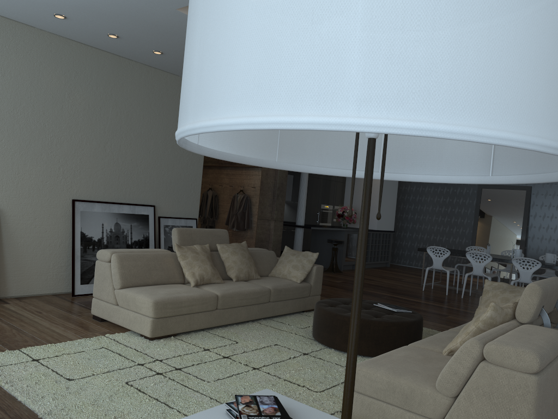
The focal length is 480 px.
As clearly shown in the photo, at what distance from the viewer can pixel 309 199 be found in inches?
525

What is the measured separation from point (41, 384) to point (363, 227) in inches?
114

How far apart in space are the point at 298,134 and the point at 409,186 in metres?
12.5

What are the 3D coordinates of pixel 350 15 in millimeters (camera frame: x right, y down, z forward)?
(81, -221, 549)

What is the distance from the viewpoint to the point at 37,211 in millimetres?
5496

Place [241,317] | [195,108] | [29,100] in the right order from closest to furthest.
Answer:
[195,108], [241,317], [29,100]

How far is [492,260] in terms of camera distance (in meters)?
8.50

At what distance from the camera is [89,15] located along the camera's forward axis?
4.80 metres

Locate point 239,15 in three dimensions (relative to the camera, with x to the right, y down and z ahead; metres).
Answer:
(-0.05, -0.25, 0.62)

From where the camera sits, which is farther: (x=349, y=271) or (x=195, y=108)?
(x=349, y=271)

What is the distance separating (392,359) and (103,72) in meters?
4.91

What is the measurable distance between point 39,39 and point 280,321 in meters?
4.12

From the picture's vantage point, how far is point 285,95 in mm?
575

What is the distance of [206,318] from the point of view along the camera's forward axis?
4.62 metres

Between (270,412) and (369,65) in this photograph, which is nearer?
(369,65)

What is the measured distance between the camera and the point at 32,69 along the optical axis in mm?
5345

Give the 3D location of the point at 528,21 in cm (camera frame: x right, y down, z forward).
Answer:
(28, -21, 55)

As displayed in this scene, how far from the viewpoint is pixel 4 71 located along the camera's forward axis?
16.8 feet

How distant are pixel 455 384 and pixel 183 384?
176 cm

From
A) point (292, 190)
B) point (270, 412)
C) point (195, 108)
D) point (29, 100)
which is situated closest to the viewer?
point (195, 108)

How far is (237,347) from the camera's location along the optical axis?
421 cm

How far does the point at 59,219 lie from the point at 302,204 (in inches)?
210

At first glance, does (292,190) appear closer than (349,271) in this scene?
No
